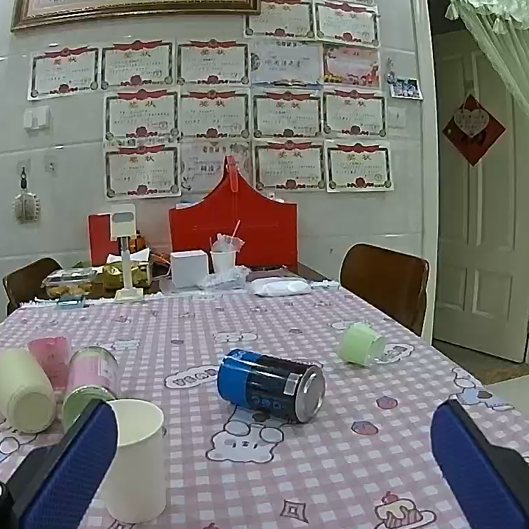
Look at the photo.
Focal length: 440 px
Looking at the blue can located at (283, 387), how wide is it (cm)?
To fit around the blue can located at (283, 387), the fingers should spread 6.1 centimetres.
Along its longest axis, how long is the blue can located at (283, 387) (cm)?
In the real world, the longest dimension of the blue can located at (283, 387) is about 12.4 centimetres.
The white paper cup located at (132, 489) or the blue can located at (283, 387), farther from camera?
Of the white paper cup located at (132, 489) and the blue can located at (283, 387), the more remote from the camera is the blue can.
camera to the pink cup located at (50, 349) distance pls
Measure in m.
The pink cup located at (50, 349) has a depth from the camera of 0.530 metres.
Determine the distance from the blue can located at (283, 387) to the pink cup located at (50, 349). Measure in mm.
The real-world distance between the blue can located at (283, 387) and the pink cup located at (50, 349) is approximately 324 millimetres.
